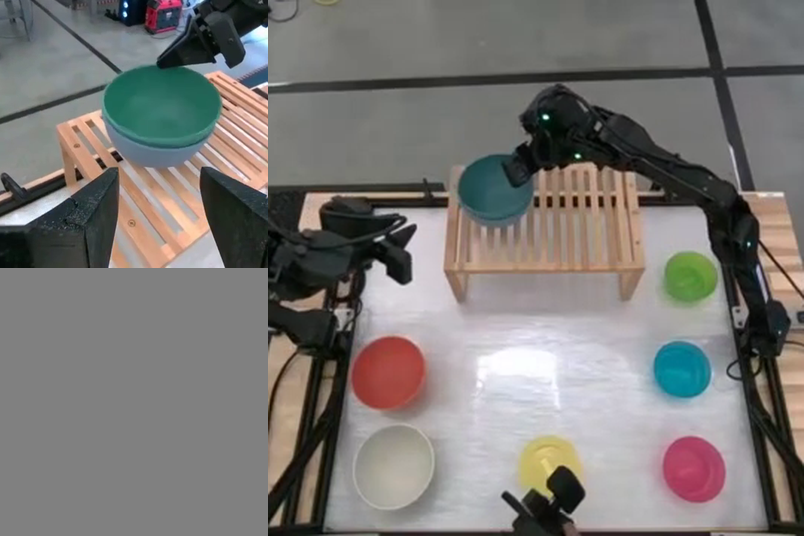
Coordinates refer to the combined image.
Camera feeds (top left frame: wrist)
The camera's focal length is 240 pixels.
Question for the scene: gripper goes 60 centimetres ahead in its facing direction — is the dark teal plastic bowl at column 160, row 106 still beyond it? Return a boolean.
false
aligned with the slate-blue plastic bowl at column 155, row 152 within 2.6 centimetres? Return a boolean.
false
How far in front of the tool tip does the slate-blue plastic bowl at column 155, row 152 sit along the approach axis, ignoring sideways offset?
6.3 inches
